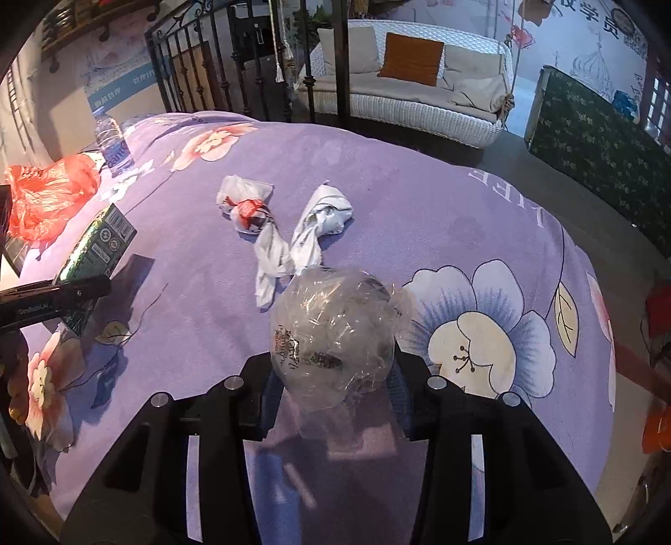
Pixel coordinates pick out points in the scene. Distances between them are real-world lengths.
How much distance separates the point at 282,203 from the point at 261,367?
188 millimetres

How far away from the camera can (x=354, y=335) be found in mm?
101

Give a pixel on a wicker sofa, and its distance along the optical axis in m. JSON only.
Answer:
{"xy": [420, 97], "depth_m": 0.940}

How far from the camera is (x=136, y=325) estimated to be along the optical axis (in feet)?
0.58

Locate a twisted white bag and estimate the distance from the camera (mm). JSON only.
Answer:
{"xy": [319, 227], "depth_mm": 201}

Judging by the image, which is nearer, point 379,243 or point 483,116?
point 379,243

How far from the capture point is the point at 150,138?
457 millimetres

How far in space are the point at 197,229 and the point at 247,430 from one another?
0.23 meters

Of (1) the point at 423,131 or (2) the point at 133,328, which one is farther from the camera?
(1) the point at 423,131

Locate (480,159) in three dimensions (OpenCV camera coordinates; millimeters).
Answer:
(854, -666, 1253)

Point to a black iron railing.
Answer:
(252, 84)

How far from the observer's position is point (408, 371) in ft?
0.28

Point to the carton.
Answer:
(101,243)

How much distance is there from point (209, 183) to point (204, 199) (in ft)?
0.10

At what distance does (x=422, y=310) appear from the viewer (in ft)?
0.57

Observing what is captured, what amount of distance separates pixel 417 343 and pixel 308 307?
0.10m

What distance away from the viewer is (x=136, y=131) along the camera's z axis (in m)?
0.51

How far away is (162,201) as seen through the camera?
0.913 ft

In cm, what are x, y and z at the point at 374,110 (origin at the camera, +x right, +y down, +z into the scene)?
(18.0, -75.6, 103.2)

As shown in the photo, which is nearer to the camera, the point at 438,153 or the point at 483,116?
the point at 483,116

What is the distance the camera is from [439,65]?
1.05 metres
